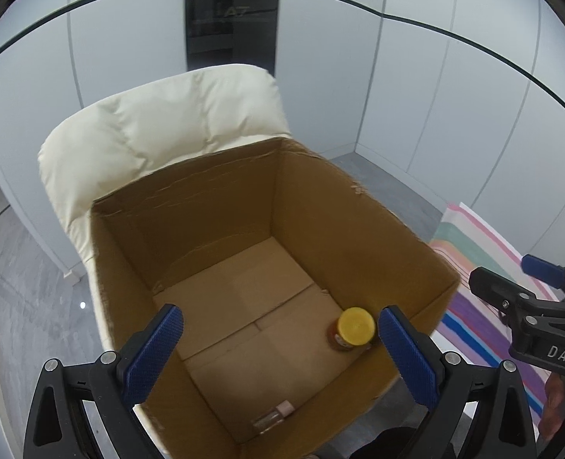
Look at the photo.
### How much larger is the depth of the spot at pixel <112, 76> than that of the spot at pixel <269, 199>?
Approx. 2.8 inches.

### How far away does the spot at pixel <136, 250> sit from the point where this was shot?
Approx. 11.4 inches.

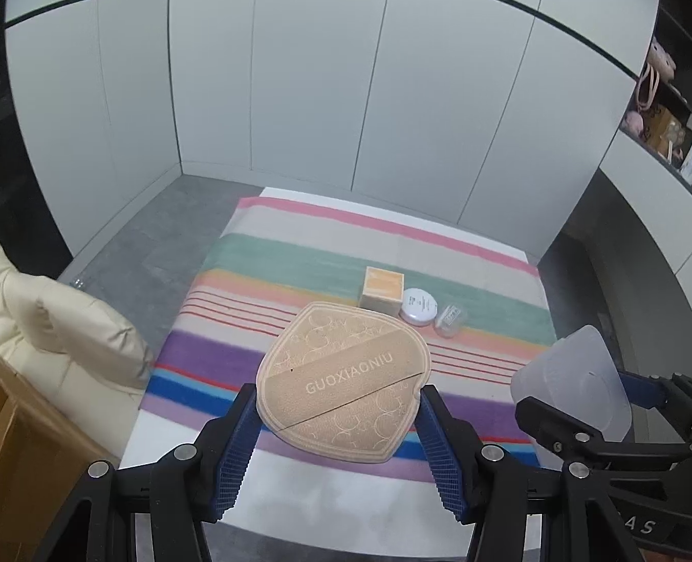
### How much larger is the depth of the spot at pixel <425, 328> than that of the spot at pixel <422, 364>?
Approx. 11.7 inches.

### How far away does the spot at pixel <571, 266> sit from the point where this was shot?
Approx. 56.6 inches.

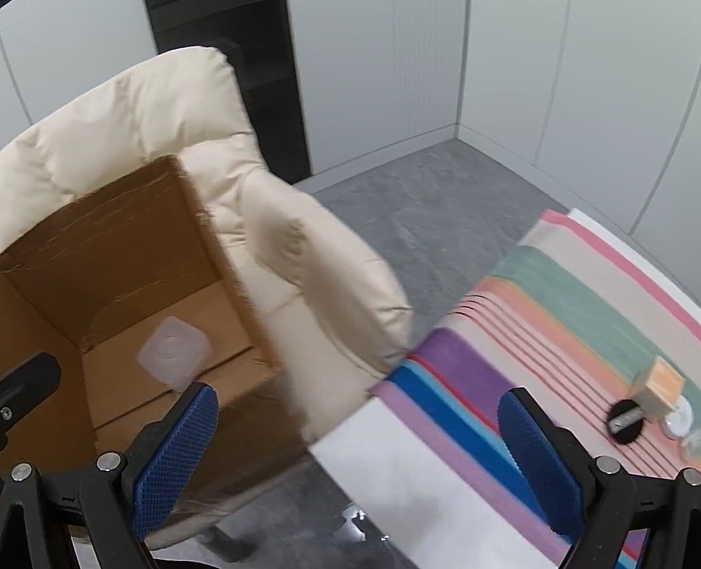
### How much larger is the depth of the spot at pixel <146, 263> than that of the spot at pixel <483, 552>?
Approx. 7.0 inches.

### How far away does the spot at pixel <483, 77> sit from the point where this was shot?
Approx. 46.5 inches.

